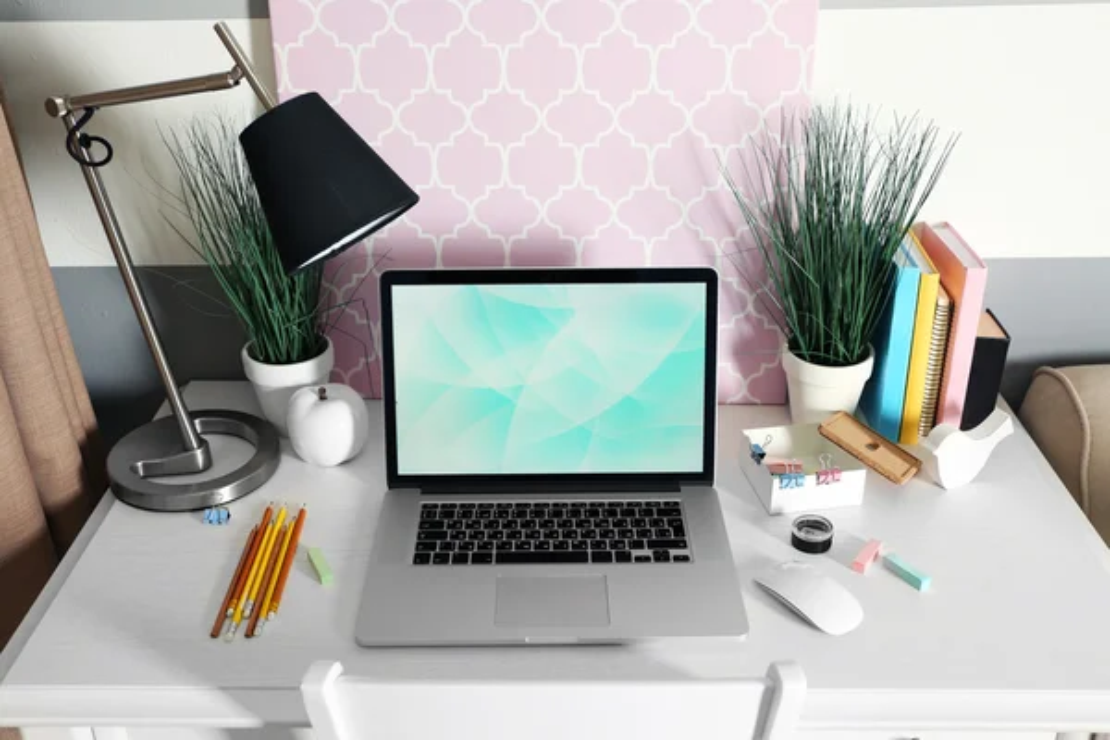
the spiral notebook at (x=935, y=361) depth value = 1.83 m
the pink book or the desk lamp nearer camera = the desk lamp
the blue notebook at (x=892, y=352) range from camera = 1.82 m
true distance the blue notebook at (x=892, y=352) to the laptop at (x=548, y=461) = 0.39 m
